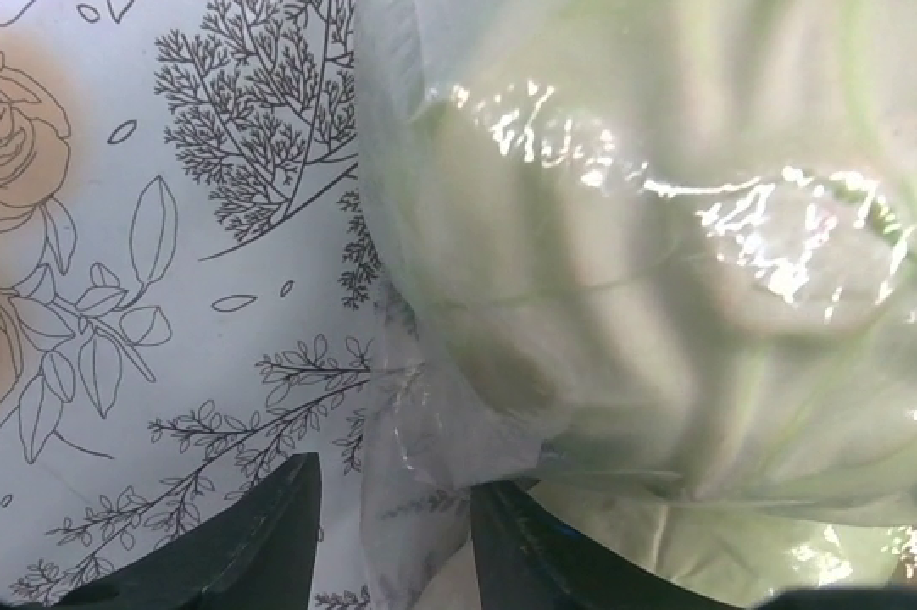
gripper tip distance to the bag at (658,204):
8.2 cm
